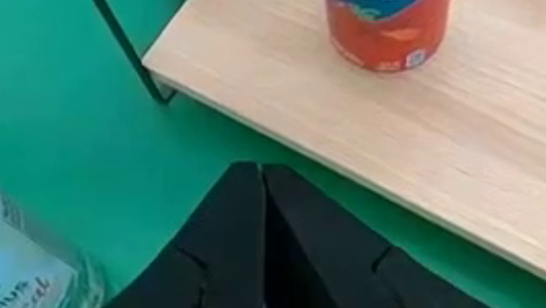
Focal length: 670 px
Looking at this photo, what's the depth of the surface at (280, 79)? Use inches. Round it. 16 in
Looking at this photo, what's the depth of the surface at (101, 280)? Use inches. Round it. 16 in
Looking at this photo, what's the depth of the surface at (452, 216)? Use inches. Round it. 14 in
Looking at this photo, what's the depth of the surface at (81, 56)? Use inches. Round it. 19 in
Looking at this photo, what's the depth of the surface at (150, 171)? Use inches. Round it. 17 in
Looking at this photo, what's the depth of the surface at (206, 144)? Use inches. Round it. 17 in
